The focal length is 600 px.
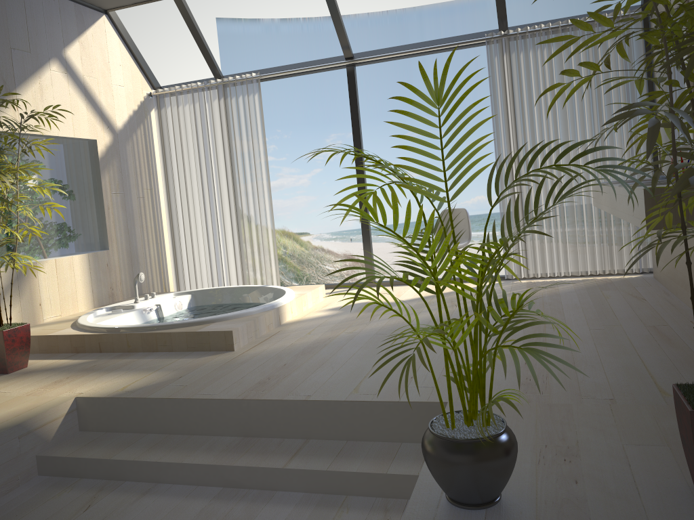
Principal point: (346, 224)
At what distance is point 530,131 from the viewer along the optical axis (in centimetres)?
500

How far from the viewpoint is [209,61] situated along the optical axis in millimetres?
5747

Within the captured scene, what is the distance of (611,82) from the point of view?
15.6 ft

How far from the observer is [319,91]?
1552 cm

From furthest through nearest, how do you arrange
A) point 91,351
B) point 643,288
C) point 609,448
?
point 643,288 → point 91,351 → point 609,448

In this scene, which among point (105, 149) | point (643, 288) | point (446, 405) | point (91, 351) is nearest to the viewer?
point (446, 405)

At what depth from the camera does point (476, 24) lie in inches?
591

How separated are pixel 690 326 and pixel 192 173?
4460 millimetres

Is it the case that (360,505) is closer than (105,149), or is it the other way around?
(360,505)

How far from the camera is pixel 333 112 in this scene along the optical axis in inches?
613

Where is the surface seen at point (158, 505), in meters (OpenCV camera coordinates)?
(-0.73, 1.09, 2.32)

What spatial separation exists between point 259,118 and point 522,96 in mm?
2400

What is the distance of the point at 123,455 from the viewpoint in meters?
2.61

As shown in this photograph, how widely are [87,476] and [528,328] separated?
239cm

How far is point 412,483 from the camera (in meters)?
2.18

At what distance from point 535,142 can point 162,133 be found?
3.56 m

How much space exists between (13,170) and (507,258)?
9.88 ft

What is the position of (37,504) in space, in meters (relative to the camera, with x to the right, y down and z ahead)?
(-1.25, 1.14, 2.43)

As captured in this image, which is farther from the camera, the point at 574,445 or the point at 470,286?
the point at 470,286

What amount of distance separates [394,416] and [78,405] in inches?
62.6

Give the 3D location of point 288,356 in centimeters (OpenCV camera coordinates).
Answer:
(-33, 74, 335)

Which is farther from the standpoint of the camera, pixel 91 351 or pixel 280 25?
pixel 280 25

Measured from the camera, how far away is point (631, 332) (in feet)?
10.4
